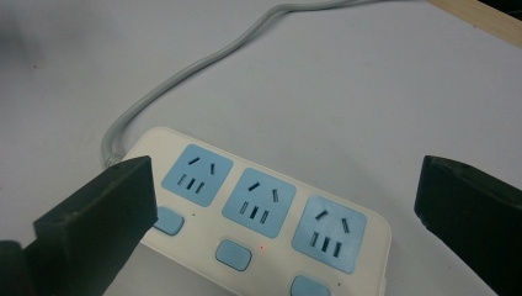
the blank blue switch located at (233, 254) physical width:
11 mm
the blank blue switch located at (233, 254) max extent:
18 mm
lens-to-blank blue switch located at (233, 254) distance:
138 mm
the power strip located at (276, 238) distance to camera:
142 mm
